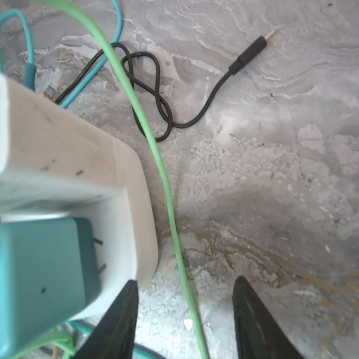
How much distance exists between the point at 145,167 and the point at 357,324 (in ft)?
0.45

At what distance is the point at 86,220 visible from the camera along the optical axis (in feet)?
0.36

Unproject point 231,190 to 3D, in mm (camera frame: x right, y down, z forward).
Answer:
(31, 6, 120)

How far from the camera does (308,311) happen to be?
0.10 metres

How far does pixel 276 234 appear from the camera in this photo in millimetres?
110

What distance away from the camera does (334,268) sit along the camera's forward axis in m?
0.10

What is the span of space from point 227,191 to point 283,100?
60 mm

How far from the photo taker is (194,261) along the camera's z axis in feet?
0.40

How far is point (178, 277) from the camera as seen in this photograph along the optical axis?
12.5 centimetres

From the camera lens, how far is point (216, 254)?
0.12 metres

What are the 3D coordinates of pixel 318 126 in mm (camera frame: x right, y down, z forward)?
(76, -27, 108)

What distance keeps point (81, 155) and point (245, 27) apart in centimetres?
12.4

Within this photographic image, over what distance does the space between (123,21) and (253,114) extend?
0.12 m

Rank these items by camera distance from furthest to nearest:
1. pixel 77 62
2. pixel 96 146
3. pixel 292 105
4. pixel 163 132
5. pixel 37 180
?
pixel 77 62 → pixel 163 132 → pixel 292 105 → pixel 96 146 → pixel 37 180

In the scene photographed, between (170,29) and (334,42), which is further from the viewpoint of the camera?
(170,29)

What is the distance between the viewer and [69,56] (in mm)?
172

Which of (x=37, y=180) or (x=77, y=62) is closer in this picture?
(x=37, y=180)
